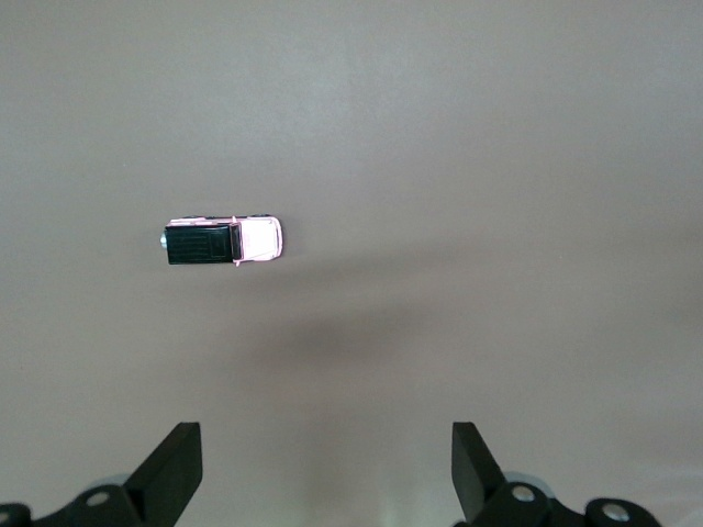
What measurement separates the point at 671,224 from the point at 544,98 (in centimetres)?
23.5

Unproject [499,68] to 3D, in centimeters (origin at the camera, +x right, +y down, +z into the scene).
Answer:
(16.4, -22.7, 48.0)

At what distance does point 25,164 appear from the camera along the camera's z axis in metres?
0.475

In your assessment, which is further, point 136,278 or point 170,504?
point 136,278

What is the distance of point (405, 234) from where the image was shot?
1.703 ft

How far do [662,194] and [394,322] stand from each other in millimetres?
370

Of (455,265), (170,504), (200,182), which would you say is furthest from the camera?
(455,265)

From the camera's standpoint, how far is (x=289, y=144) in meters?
0.488

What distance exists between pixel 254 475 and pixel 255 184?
0.396 m

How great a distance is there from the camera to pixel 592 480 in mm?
620

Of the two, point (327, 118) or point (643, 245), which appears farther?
point (643, 245)

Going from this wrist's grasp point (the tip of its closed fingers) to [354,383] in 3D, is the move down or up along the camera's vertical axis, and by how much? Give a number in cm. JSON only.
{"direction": "down", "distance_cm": 9.0}

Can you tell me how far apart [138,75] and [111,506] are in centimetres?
48.3

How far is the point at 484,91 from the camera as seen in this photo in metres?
0.485

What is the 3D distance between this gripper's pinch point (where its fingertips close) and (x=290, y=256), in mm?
369

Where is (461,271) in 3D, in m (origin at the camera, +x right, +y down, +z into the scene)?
(0.134, 0.004, 0.534)

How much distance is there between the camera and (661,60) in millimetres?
488

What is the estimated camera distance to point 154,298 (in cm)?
52.1

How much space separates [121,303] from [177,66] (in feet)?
0.938

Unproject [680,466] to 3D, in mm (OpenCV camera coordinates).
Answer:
(480, 292, 623)

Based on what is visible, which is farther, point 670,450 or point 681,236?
point 670,450

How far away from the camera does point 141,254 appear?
1.664ft

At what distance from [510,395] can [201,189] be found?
480mm

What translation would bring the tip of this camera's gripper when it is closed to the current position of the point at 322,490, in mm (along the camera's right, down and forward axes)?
(-36, 251, 433)

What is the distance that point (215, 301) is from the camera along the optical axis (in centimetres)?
52.6

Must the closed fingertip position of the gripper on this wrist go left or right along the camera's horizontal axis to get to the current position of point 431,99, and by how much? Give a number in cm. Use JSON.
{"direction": "right", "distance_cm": 9.7}

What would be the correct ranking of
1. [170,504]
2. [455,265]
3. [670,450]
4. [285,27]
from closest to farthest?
[170,504] → [285,27] → [455,265] → [670,450]
